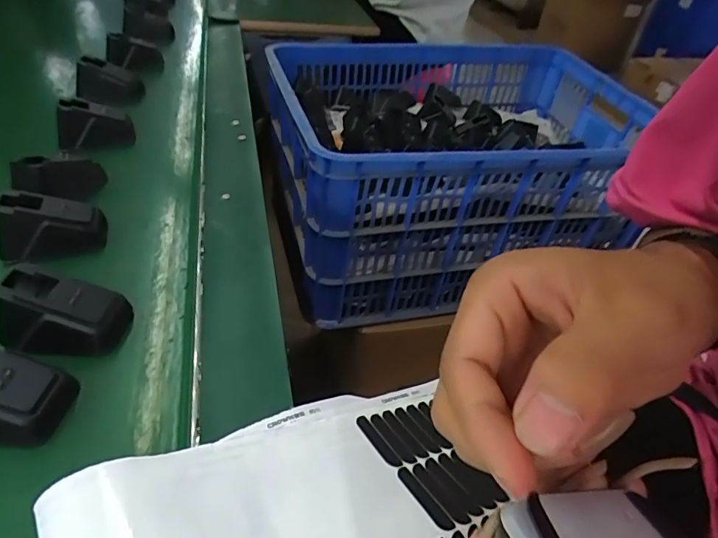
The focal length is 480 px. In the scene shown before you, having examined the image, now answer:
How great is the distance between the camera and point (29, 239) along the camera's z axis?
346 mm

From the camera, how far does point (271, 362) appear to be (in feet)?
0.961

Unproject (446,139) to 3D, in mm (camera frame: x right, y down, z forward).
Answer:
(138, -203, 750)

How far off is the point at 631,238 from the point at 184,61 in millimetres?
742

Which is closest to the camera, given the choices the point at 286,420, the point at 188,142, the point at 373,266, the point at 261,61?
the point at 286,420

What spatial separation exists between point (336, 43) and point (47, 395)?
79.4cm

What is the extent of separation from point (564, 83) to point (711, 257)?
2.421 ft

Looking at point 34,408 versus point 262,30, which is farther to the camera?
point 262,30

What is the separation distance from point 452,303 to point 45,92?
1021 mm

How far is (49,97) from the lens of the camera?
3.560 ft

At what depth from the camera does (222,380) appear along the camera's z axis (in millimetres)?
282

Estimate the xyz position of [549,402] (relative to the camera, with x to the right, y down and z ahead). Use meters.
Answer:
(0.056, 0.039, 0.140)

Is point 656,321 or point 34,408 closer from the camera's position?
point 656,321

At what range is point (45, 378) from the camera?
0.831 feet

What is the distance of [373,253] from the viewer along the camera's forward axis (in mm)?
676

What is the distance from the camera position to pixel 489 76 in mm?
930

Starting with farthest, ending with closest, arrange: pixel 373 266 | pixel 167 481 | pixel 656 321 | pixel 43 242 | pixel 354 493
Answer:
pixel 373 266 > pixel 43 242 > pixel 354 493 > pixel 167 481 > pixel 656 321

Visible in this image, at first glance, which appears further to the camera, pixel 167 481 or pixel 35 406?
pixel 35 406

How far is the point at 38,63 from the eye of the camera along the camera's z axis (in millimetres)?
1068

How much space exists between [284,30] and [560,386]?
0.857 m

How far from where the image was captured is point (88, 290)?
0.296m

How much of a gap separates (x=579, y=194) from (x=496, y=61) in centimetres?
37.0

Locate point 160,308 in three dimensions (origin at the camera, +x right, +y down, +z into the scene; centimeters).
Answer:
(-13.4, 2.7, 32.3)
